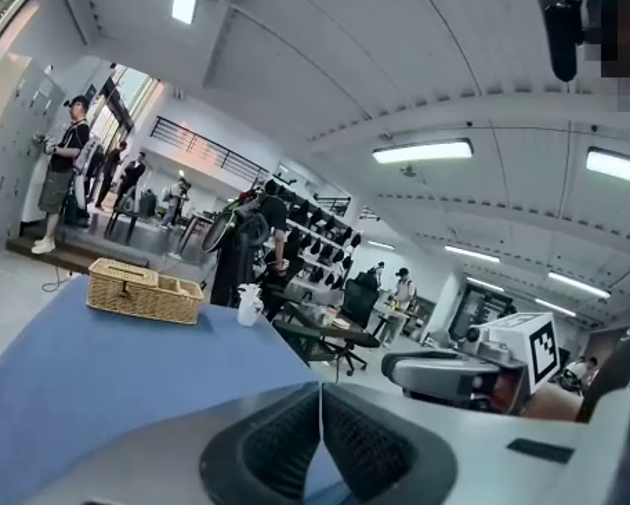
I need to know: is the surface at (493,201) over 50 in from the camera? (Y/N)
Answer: Y.
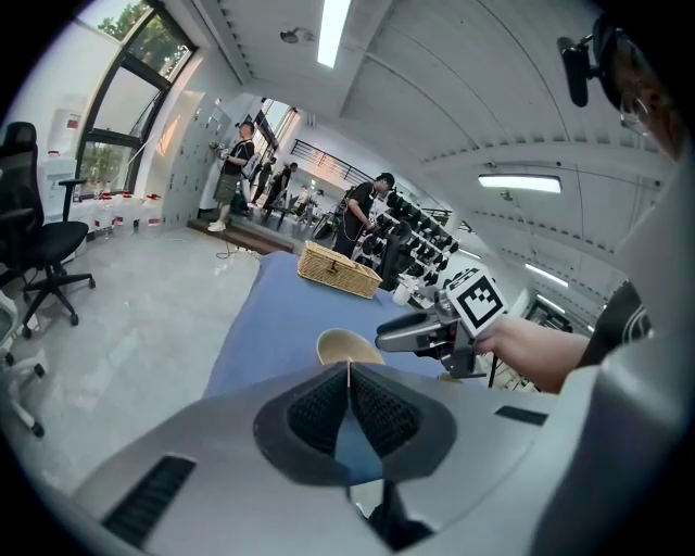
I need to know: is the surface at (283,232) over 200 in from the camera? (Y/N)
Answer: N.
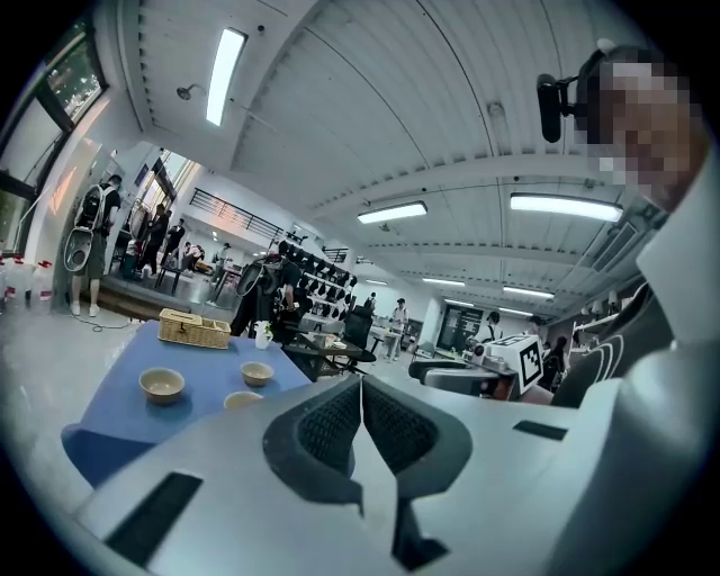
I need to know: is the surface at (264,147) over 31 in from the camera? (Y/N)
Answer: Y.
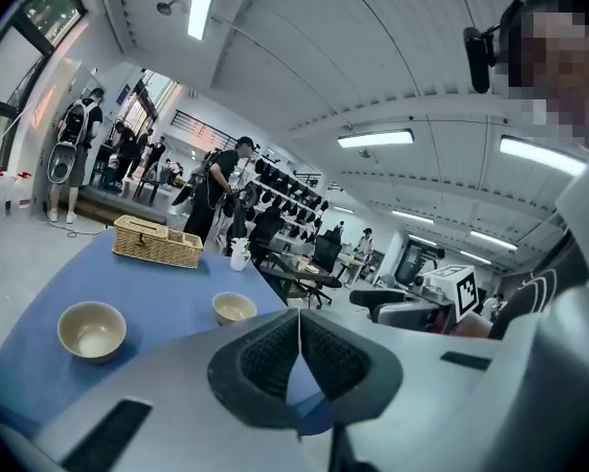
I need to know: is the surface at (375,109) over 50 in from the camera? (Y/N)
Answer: Y.
